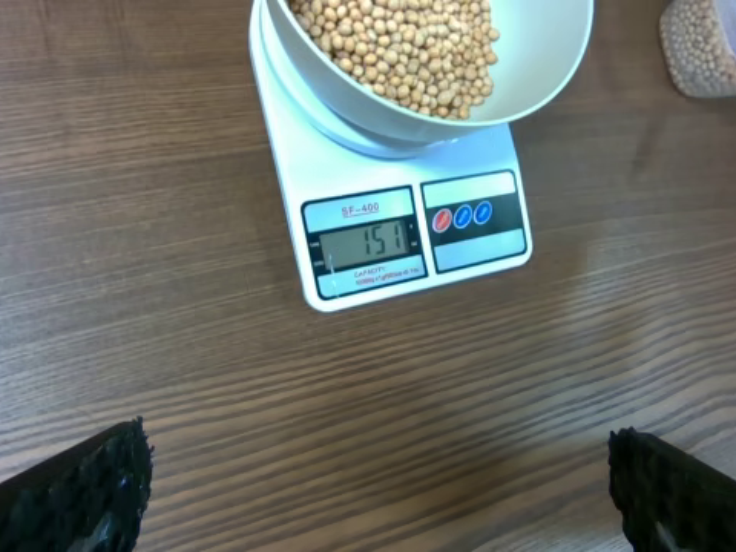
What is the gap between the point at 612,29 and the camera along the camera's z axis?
38.3 centimetres

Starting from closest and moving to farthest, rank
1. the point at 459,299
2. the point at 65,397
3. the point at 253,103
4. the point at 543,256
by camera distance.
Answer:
the point at 65,397 < the point at 253,103 < the point at 459,299 < the point at 543,256

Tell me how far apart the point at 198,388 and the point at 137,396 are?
1.16 inches

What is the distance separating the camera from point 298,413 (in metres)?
0.280

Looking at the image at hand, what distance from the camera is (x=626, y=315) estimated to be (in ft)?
1.158

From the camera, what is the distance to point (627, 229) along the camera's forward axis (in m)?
0.363

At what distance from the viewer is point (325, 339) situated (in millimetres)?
289

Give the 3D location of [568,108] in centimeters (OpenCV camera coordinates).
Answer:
(14.8, -12.4, 36.0)

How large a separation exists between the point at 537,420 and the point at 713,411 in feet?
0.526

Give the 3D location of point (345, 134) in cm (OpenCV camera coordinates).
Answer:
(-1.2, -7.6, 26.9)

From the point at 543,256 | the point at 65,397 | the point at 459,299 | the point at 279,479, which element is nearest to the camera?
the point at 65,397

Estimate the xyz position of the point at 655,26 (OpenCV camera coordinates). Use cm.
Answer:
(23.8, -20.7, 39.7)

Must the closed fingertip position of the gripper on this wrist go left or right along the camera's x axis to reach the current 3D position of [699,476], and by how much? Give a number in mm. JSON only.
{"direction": "right", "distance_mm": 46}

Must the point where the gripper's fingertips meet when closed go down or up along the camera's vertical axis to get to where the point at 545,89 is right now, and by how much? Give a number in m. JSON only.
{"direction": "up", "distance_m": 0.125}

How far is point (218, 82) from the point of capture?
290 millimetres

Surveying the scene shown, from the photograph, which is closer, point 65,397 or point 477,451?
point 65,397

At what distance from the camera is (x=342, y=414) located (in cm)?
28.7

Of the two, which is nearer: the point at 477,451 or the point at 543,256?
the point at 477,451

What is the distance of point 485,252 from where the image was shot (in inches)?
12.16

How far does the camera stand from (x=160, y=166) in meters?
0.276

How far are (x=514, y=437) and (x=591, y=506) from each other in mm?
77

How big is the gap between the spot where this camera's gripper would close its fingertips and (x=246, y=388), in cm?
19.4

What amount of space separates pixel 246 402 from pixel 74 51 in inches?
8.22

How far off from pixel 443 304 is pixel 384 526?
0.135 m

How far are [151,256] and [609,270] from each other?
0.992 ft

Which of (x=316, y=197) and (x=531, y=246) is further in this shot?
(x=531, y=246)

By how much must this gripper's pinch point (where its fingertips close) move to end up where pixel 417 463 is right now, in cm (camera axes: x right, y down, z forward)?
(2.6, 7.8, 20.1)
